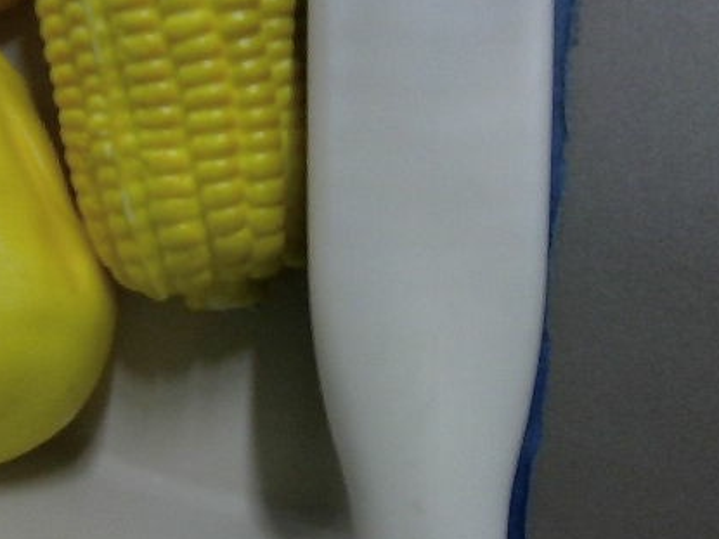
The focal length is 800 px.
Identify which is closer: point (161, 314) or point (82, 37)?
point (82, 37)

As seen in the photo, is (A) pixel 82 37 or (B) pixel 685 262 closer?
(A) pixel 82 37

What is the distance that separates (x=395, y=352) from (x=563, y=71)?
0.318 ft

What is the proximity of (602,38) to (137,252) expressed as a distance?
11.5cm

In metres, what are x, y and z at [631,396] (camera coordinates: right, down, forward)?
(0.060, 0.028, 0.179)

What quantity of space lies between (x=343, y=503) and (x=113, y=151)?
9.2 cm

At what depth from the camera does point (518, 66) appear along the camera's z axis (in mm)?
120

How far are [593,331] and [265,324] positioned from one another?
7.4cm

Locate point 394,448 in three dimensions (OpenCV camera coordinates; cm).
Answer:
(0.5, 2.6, 11.8)

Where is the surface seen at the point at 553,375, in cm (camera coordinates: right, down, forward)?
(4.4, 2.4, 18.1)

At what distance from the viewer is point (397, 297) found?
0.118 m

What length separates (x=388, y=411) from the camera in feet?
0.387

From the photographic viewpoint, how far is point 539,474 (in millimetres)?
180

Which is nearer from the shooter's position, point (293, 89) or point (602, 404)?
point (293, 89)

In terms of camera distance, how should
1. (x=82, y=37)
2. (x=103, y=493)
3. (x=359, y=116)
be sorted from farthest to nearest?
1. (x=103, y=493)
2. (x=82, y=37)
3. (x=359, y=116)

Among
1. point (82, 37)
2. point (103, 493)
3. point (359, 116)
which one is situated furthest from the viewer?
point (103, 493)

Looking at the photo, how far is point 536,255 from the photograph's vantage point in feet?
0.402

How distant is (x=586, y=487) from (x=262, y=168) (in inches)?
3.99

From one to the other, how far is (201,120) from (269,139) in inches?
0.48

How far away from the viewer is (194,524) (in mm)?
172

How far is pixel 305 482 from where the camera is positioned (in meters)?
0.180

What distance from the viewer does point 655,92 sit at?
0.182 metres

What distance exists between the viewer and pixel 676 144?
7.11 inches
